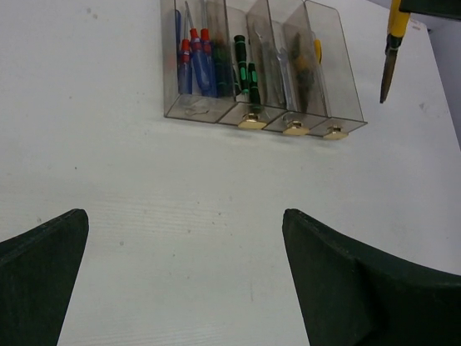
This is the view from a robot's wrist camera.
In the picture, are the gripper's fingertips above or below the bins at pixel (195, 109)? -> below
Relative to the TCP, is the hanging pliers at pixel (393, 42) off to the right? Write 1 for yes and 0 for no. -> 1
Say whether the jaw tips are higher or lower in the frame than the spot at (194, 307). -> higher
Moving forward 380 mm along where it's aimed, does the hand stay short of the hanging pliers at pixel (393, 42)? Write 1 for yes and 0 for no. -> 0
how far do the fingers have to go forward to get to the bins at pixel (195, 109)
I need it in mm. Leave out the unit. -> 257
